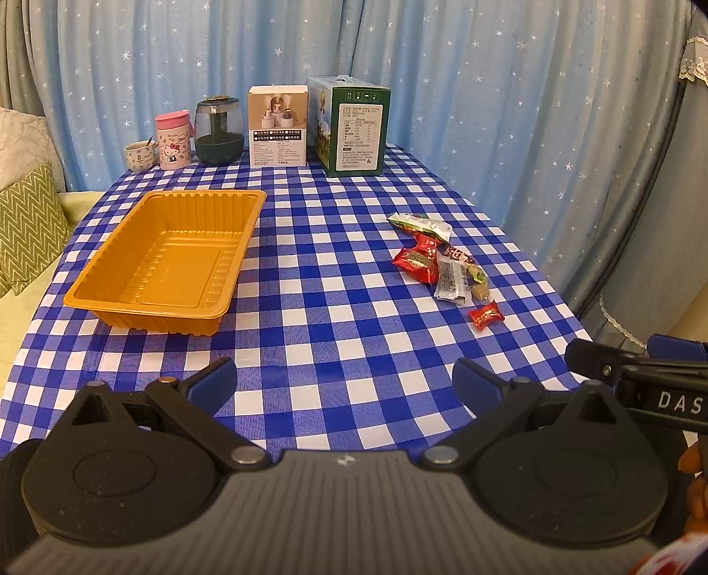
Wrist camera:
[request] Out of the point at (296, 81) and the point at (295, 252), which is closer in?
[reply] the point at (295, 252)
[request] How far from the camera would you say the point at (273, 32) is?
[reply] 31.5 inches
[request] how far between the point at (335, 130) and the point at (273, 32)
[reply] 20.7 inches
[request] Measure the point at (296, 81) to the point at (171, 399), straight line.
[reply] 36.9 inches
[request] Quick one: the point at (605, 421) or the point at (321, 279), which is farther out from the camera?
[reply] the point at (321, 279)
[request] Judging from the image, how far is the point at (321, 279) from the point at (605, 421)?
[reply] 15.8 inches
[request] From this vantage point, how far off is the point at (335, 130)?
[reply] 25.2 inches
